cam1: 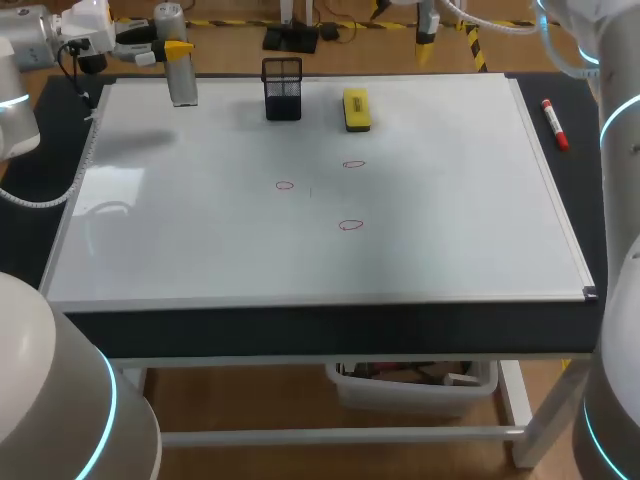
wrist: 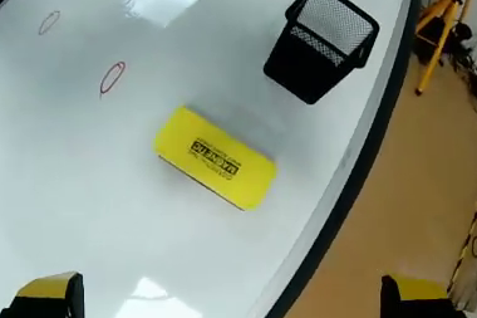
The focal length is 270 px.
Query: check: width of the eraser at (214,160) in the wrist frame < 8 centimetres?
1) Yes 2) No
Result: 1
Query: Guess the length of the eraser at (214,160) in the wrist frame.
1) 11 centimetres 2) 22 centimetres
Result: 1
